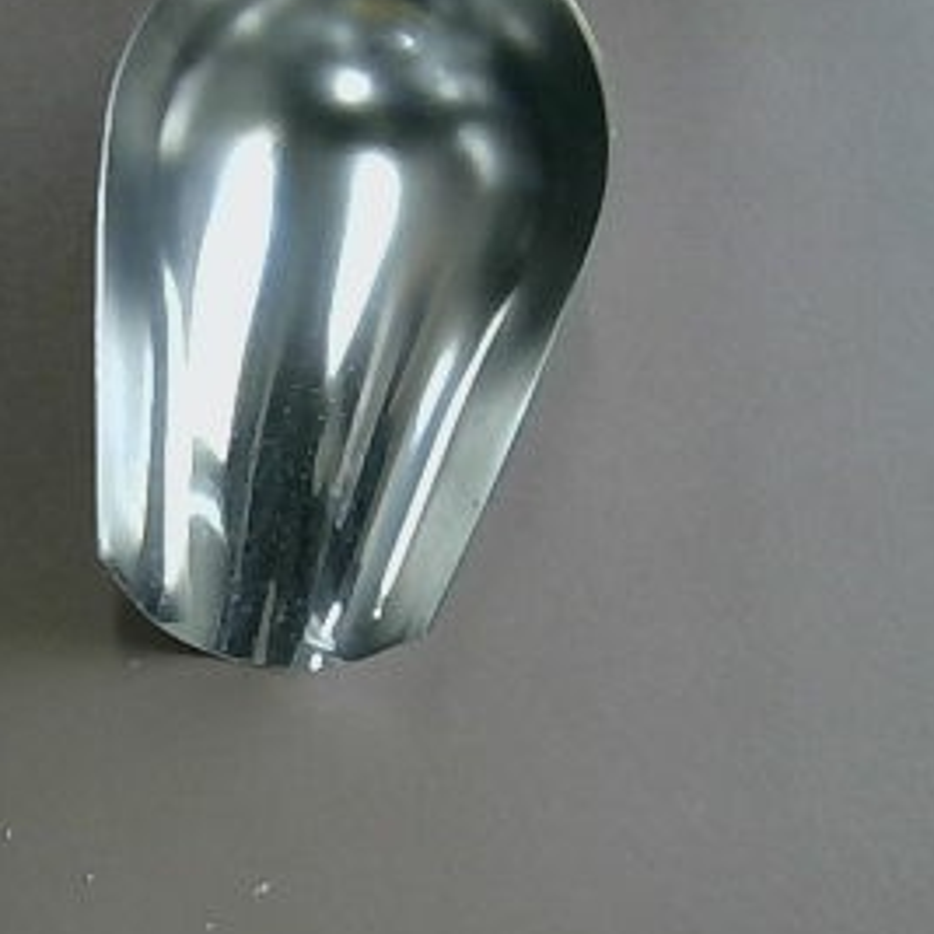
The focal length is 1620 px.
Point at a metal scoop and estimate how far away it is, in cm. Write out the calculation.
Pixel: (351, 176)
Edge pixels: (98, 231), (584, 244)
Span in the image = √((584 - 98)² + (244 - 231)²) = 486 px
True span ≈ 9.4 cm
Depth = focal length × true span / span in the image = 1620 × 9.4 / 486 = 31.3 cm
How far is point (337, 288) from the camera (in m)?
0.322
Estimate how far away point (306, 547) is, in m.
0.324
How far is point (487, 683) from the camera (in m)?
0.342
